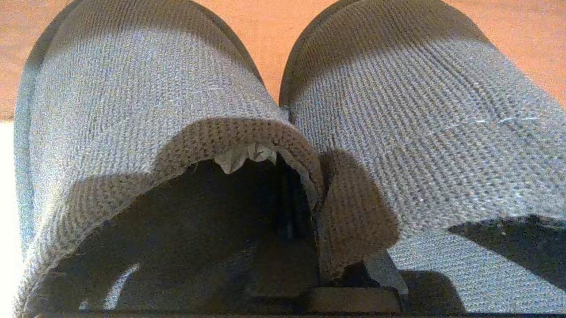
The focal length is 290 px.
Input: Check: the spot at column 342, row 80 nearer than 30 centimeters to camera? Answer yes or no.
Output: yes
